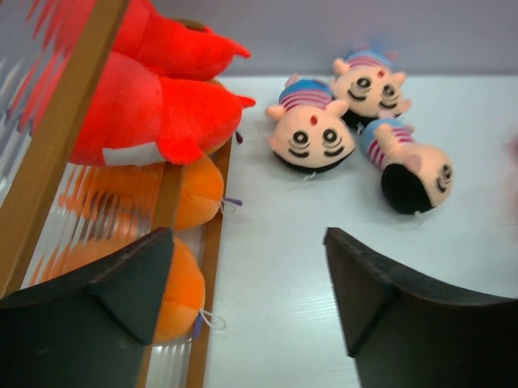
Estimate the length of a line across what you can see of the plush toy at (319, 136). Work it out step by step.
Real size ≈ 14.7 cm
Endpoints: (278, 102), (346, 158)
Size in pixels = sqrt((346 - 278)^2 + (158 - 102)^2) = 88 px
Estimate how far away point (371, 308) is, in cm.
8.4
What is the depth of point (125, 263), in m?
0.098
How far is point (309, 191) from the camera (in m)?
0.516
